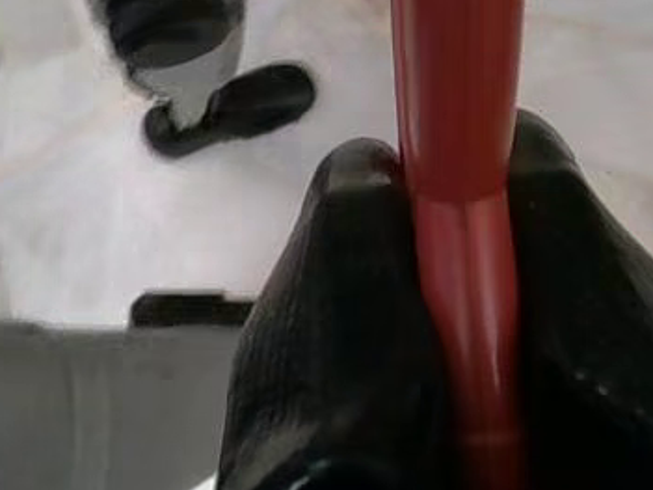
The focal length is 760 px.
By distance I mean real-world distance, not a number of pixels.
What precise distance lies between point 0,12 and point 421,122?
956 millimetres

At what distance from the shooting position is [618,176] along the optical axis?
0.759 metres

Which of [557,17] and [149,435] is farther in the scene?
[557,17]

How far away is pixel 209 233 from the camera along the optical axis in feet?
2.642

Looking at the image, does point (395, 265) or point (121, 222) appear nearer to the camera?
point (395, 265)

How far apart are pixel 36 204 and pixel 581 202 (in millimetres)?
854

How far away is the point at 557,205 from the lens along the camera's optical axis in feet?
0.224

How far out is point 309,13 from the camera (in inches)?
32.75

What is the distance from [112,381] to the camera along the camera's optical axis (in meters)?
0.278

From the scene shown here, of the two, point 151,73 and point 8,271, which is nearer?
point 151,73

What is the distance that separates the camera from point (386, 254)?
0.216ft

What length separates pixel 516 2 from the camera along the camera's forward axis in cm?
6.0

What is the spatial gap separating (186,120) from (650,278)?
677mm

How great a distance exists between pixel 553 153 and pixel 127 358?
0.242m

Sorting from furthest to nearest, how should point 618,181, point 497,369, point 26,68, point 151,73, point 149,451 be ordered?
1. point 26,68
2. point 618,181
3. point 151,73
4. point 149,451
5. point 497,369

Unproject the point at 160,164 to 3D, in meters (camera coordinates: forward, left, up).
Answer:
(0.825, 0.179, 0.089)

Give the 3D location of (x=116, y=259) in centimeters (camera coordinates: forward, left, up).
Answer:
(82.0, 22.4, -1.4)

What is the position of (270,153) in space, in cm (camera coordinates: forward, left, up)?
(80.7, 5.9, 9.9)

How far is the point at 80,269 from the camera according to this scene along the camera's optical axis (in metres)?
0.827

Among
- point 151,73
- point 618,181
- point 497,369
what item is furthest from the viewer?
point 618,181

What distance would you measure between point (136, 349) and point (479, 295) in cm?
25.3

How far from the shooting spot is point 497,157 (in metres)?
0.065
